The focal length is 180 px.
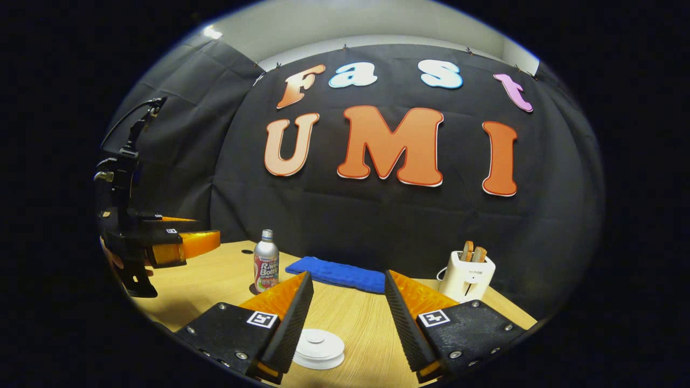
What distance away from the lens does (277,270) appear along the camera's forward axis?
359mm

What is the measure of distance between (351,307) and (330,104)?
82.9cm

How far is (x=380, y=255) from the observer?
57.6cm

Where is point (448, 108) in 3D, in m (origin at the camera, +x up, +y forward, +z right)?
(0.368, 0.458, 0.365)

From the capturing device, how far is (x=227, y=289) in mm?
312

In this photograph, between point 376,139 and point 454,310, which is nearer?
point 454,310

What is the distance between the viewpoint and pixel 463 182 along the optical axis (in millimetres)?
460

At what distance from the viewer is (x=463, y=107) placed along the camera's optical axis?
43.4 centimetres

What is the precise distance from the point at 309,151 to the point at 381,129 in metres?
0.302

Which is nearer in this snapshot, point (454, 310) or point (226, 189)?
point (454, 310)

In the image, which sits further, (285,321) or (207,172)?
(207,172)

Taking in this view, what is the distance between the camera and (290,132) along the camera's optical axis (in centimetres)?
69.7

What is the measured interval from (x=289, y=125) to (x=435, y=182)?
672mm

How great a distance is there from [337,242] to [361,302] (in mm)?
283

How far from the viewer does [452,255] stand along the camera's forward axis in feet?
1.421

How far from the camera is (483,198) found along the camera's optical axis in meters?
0.434

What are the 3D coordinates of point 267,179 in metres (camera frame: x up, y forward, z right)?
(0.103, 0.732, -0.369)
